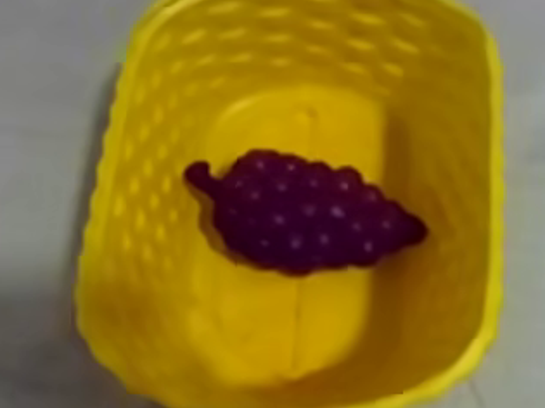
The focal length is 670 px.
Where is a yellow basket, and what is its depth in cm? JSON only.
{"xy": [317, 61], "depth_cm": 39.0}
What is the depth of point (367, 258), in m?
0.368
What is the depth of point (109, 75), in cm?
40.7
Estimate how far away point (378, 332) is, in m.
0.388
